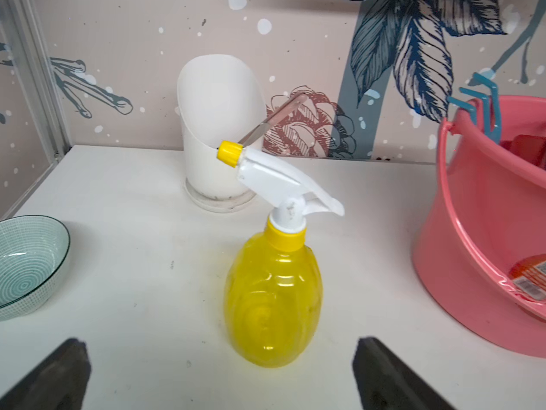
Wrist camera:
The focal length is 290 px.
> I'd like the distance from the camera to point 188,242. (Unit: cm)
37.3
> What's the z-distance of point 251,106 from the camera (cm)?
40.0
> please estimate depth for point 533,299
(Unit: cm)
27.5
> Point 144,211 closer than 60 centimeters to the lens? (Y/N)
Y
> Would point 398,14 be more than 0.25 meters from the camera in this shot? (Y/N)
Y
